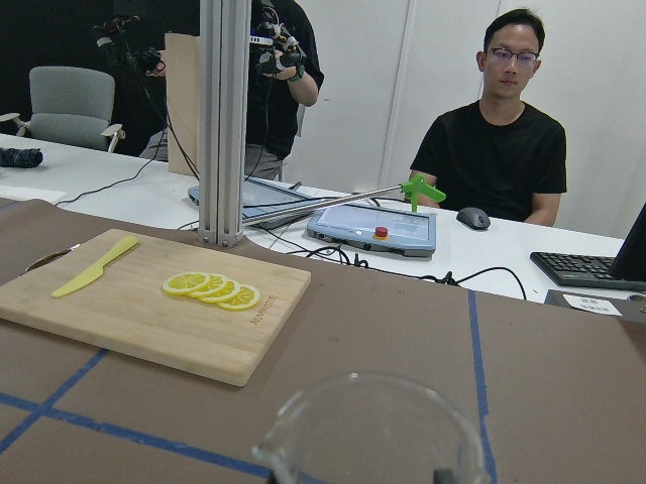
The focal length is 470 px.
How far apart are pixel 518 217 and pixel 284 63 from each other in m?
0.928

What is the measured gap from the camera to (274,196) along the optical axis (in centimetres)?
122.4

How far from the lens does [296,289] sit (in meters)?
0.621

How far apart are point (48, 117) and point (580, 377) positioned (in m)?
2.758

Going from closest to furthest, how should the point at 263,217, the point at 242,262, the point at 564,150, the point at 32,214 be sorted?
the point at 242,262 → the point at 32,214 → the point at 263,217 → the point at 564,150

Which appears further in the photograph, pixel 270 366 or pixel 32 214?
pixel 32 214

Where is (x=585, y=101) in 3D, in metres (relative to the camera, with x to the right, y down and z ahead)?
(1.285, -0.684, 2.286)

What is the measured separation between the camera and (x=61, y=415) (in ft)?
1.349

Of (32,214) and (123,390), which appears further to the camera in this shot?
(32,214)

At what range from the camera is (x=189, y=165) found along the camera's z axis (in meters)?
1.401

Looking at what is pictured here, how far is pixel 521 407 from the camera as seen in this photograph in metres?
0.485

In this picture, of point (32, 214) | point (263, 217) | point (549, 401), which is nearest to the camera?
point (549, 401)

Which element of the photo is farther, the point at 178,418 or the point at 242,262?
the point at 242,262

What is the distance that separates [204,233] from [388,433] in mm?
521

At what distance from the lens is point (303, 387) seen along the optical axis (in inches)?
18.72

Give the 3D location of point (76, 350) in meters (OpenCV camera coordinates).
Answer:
(-0.261, 0.116, 0.492)

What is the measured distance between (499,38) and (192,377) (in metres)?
1.396

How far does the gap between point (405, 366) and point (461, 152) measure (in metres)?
1.225

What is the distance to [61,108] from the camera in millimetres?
2507

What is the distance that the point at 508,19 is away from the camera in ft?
4.719

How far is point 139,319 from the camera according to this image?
527mm

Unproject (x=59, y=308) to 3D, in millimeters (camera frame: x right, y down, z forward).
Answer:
(-300, 77, 528)

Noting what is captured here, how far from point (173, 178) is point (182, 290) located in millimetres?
877
